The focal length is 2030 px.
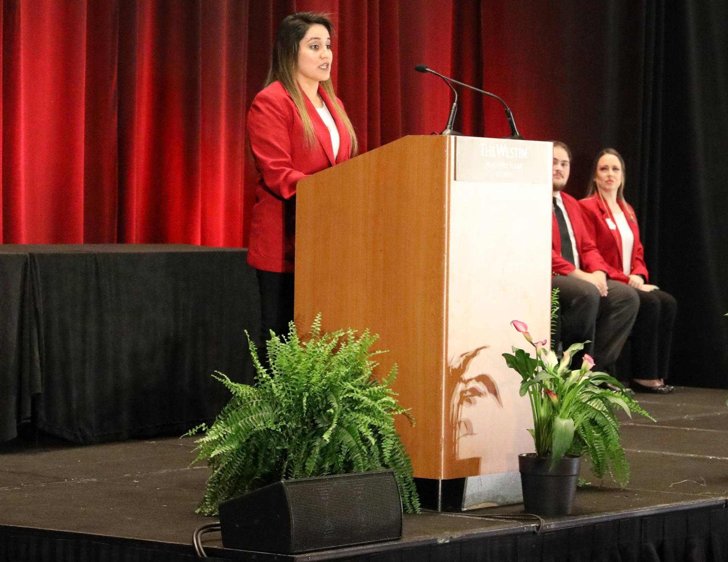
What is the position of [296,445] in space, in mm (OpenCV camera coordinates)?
(-151, 367, 4520)

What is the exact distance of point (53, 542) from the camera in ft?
14.2

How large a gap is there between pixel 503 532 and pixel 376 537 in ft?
1.36

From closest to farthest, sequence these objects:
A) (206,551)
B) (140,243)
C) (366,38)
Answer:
(206,551), (140,243), (366,38)

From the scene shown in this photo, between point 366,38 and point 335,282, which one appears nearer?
point 335,282

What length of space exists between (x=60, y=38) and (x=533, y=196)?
4.28 meters

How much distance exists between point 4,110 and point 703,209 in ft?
15.5

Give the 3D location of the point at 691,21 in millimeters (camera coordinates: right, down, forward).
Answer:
(1885, -1495, 11656)

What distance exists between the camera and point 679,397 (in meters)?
10.3

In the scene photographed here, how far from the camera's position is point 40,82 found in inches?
338

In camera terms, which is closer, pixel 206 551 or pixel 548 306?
pixel 206 551

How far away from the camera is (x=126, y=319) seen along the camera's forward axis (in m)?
7.15

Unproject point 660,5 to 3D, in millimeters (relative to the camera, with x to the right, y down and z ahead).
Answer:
(1739, -1613, 11883)

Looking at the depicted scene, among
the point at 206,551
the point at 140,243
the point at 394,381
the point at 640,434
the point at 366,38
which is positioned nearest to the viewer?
the point at 206,551

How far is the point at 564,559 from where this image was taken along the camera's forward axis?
14.8ft

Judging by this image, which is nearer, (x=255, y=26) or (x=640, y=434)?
(x=640, y=434)

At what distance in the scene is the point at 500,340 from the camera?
4719 mm

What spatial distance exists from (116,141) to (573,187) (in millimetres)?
3853

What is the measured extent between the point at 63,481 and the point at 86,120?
3519 mm

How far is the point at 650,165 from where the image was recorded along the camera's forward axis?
12.0 meters

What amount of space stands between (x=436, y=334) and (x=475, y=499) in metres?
0.41

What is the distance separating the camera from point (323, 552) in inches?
150

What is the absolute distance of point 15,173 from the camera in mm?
8398
